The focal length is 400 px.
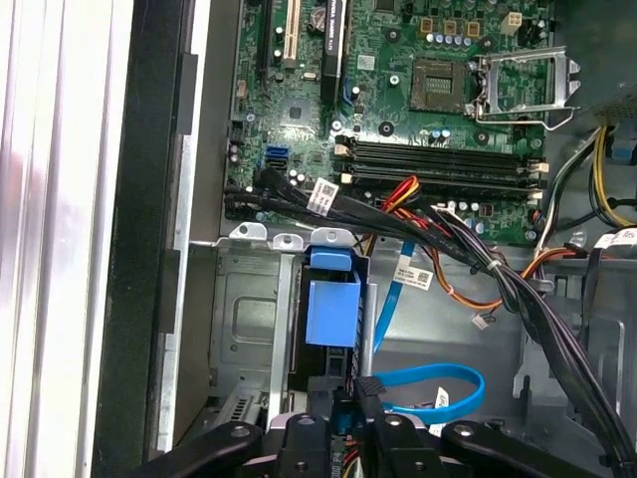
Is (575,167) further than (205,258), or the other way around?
(575,167)

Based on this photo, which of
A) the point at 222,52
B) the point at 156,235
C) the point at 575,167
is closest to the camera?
the point at 156,235

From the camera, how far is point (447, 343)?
0.320 meters

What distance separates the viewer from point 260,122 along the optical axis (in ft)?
1.001

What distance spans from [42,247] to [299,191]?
0.758ft

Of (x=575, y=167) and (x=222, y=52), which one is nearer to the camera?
(x=222, y=52)

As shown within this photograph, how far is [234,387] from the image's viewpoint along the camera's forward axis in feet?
1.025

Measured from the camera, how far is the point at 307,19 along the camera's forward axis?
0.307 meters

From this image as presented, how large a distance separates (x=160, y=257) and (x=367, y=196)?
183 mm

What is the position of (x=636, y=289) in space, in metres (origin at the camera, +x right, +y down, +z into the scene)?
(0.174, 0.025, 0.212)

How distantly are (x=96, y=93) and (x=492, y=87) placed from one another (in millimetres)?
318

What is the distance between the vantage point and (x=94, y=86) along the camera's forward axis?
0.323 meters

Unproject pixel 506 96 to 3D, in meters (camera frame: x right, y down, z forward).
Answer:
(0.150, -0.116, 0.309)

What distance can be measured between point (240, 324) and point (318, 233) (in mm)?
178

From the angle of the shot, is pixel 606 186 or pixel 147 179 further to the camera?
pixel 606 186

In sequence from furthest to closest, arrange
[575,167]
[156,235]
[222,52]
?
[575,167], [222,52], [156,235]

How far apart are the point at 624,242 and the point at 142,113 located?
25.6 cm

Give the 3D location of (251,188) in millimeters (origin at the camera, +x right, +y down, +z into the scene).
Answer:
(-48, -41, 295)

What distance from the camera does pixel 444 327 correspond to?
32.0 cm

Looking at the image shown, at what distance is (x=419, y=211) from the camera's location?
264 millimetres

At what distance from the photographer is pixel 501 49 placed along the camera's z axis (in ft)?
1.018

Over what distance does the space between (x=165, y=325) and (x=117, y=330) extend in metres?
0.017

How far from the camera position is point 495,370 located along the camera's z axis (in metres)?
0.320
